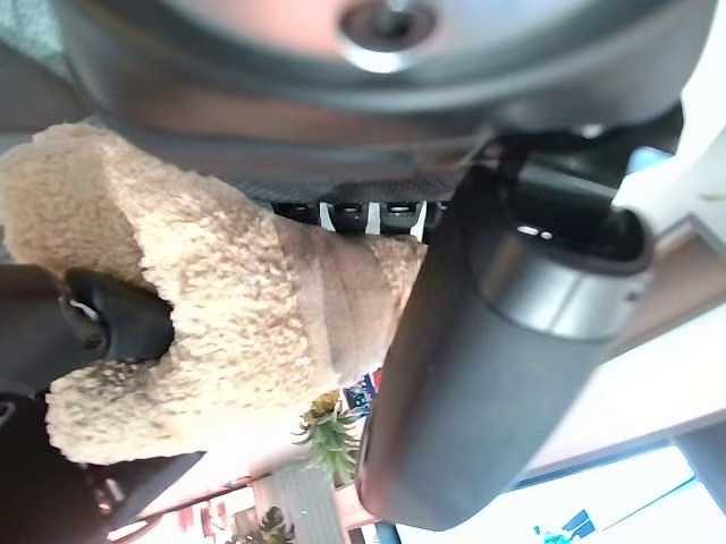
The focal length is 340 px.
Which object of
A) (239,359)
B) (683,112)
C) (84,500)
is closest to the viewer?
(683,112)

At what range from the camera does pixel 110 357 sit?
0.282 feet

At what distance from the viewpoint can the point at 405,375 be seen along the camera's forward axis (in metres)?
0.072

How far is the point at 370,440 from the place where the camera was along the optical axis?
8.8 cm

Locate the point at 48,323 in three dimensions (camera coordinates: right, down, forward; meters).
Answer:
(-0.077, 0.009, 0.079)

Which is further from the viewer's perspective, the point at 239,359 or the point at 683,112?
the point at 239,359

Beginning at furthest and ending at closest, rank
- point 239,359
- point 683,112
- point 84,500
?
point 84,500 → point 239,359 → point 683,112

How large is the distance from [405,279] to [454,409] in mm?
61

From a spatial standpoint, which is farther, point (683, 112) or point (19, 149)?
point (19, 149)

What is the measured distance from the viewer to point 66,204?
0.097 m

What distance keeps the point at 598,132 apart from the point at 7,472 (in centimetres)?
17.0

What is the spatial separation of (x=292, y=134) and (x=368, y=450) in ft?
0.246

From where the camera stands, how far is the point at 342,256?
0.328 feet

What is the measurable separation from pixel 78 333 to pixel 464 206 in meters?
0.094

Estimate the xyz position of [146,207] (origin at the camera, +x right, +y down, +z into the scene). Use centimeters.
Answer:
(-5.8, -2.0, 8.7)

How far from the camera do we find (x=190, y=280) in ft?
0.275

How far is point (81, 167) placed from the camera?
0.096 metres

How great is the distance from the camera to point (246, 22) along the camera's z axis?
0.040 metres

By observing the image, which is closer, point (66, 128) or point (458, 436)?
point (458, 436)

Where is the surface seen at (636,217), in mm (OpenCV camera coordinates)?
(42, -11, 56)

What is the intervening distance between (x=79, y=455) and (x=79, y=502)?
47mm

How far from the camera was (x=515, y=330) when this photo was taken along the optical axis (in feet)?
0.179
